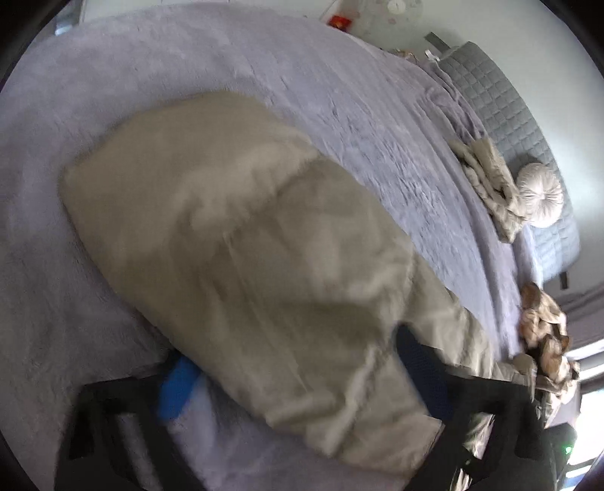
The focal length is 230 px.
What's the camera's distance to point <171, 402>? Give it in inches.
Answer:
2.5 inches
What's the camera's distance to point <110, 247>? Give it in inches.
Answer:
3.3 inches
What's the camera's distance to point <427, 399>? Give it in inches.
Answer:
2.7 inches
